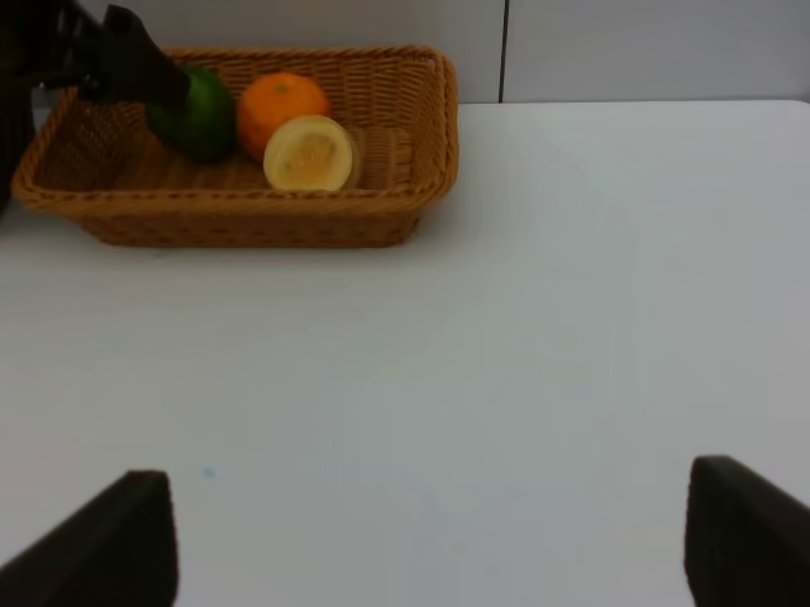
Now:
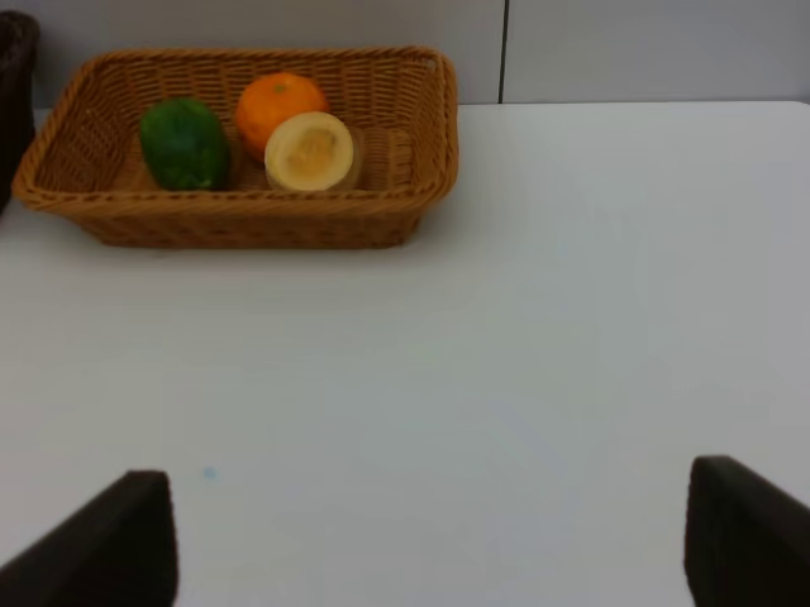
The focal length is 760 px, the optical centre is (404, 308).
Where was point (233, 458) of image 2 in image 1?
[232, 457]
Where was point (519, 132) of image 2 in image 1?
[520, 131]
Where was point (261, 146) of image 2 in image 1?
[261, 147]
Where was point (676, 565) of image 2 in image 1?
[676, 566]
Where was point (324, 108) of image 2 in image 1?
[325, 107]
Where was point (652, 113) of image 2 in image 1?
[653, 112]
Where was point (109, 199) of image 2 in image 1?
[108, 198]
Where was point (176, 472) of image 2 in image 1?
[176, 471]
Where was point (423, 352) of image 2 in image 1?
[423, 351]
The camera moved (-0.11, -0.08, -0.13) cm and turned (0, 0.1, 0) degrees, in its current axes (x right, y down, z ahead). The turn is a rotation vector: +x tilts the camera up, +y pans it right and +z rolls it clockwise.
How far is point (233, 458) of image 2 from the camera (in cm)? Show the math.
Match in image 1: (232, 457)
Lens distortion: small
Without the rotation = (232, 457) rotated by (0, -0.1, 0) degrees = (231, 457)
Shift in x = 231 - 233 = -2 px, too small to triangulate
Depth by eye ≈ 41.7 cm
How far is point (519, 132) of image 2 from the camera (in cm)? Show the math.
Match in image 1: (520, 131)
Lens distortion: small
Without the rotation = (520, 131) rotated by (0, -0.1, 0) degrees = (519, 131)
Shift in y = 131 - 132 = -1 px, too small to triangulate
Depth by eye ≈ 62.4 cm
